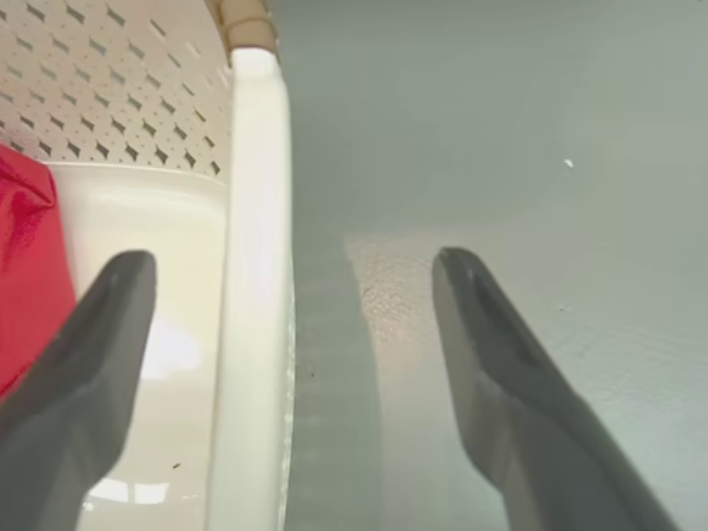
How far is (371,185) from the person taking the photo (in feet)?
0.882

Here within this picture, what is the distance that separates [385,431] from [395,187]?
89 millimetres

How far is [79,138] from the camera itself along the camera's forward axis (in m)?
0.253

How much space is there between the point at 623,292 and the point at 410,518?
106 millimetres

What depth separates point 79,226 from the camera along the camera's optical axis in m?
0.258

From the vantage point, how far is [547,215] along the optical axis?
0.258 meters

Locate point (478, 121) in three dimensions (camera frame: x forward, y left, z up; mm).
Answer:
(270, -47, 54)

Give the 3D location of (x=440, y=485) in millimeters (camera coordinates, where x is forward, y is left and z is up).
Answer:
(243, -29, -74)

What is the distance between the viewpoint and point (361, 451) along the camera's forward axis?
9.75 inches

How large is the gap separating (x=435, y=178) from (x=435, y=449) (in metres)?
0.098

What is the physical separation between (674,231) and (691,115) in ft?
0.145

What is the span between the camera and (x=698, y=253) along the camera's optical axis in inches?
9.80

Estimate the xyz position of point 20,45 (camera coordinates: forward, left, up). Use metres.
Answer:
(0.222, 0.107, 0.071)

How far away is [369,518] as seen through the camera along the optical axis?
242 millimetres

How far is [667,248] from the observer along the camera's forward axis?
0.251 m

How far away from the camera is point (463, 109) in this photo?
271 mm

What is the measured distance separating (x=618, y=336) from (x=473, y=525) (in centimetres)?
8.0

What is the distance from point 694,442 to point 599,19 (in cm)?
15.7
